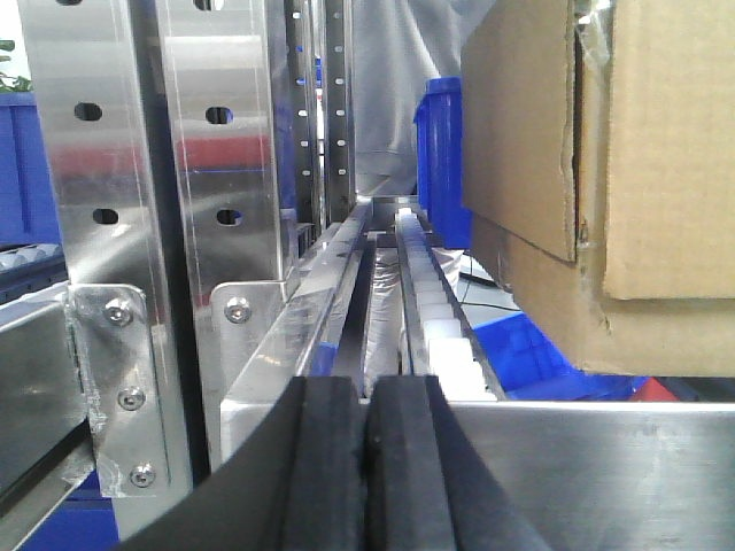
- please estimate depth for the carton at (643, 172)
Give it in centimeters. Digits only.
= 22.4
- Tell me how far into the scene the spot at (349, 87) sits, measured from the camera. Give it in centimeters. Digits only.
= 91.9
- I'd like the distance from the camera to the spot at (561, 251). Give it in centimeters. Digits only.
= 26.2
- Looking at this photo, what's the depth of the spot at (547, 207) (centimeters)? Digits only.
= 27.7
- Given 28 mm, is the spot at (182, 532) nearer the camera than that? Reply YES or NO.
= NO.
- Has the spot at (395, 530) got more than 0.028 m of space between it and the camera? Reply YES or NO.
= YES.
